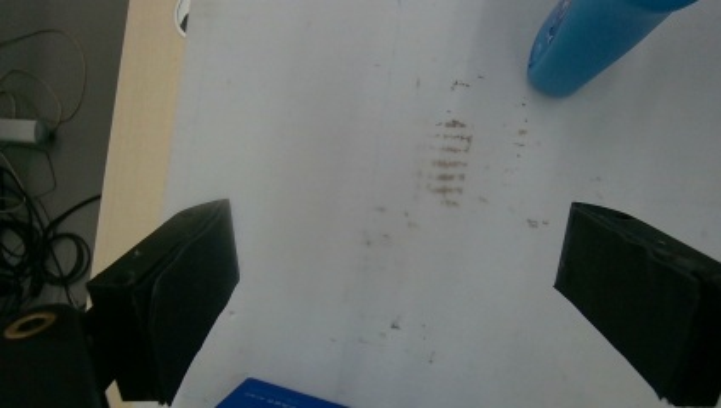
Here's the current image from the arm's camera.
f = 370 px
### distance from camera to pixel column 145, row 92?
Its depth is about 39.0 cm.

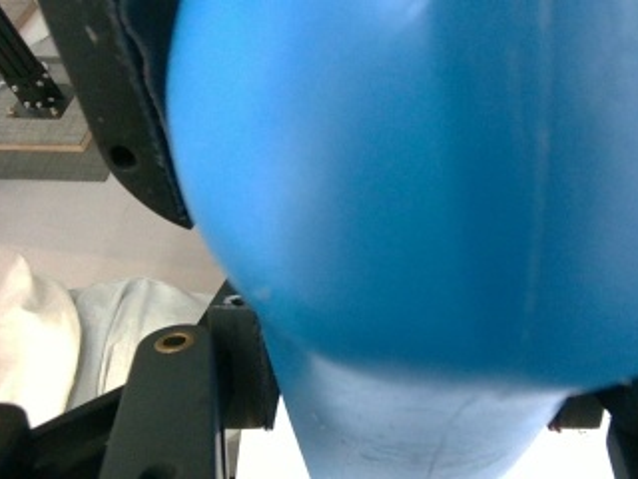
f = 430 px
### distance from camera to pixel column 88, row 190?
Its depth is about 125.5 cm.

